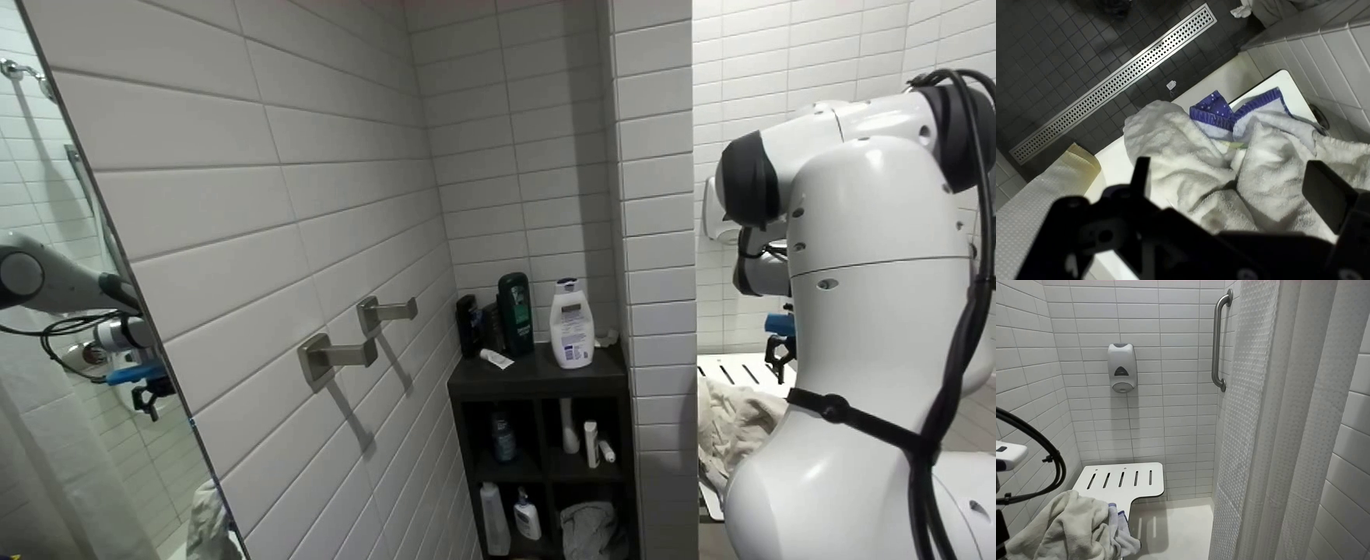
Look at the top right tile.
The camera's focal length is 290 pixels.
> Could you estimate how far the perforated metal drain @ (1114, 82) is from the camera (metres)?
That's 1.064 metres.
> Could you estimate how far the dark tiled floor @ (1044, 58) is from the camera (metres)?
That's 1.032 metres.
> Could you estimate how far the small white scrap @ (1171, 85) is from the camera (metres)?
That's 1.067 metres.
